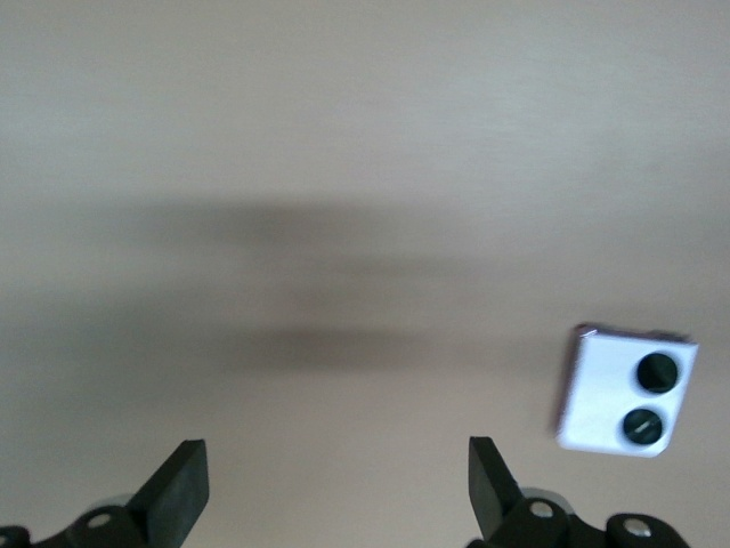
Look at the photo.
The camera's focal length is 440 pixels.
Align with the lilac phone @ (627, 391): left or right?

right

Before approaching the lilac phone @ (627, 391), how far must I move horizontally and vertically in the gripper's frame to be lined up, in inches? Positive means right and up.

7.4, -1.0

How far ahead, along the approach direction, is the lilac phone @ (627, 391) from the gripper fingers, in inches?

5.3

